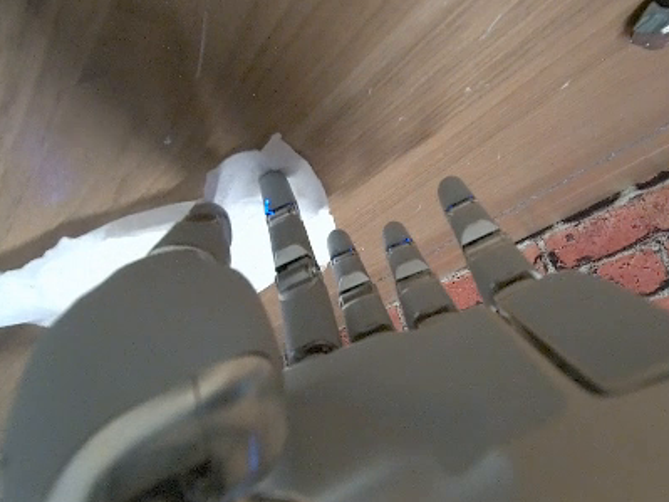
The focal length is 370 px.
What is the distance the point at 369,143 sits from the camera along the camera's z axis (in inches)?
7.28

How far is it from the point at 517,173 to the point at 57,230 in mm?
323

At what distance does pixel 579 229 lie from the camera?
623 millimetres

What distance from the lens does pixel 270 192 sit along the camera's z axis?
5.79 inches

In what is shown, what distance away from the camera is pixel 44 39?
8.5 cm

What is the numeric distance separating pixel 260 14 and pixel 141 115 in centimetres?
4.8

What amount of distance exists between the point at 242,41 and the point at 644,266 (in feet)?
2.22

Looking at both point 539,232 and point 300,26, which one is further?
point 539,232

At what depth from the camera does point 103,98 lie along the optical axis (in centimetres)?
10.5

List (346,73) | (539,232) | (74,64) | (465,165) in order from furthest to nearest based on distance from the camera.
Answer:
(539,232)
(465,165)
(346,73)
(74,64)

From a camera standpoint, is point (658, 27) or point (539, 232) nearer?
point (658, 27)

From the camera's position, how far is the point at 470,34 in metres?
0.14

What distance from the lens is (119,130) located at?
0.12 meters

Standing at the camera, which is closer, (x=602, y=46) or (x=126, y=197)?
(x=126, y=197)

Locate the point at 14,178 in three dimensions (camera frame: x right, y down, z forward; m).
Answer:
(-0.107, -0.022, 0.119)

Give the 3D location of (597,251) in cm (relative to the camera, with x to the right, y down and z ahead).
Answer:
(41.2, -0.1, 60.8)

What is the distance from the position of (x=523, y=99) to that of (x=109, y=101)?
19.9 cm

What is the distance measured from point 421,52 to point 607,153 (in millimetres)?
321

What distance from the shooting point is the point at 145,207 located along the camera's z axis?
161mm

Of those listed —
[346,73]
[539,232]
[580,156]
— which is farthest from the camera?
[539,232]

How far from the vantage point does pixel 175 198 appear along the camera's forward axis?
163 millimetres

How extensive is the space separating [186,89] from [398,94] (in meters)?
0.09

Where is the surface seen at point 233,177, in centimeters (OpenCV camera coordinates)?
(-4.2, -2.8, 15.1)
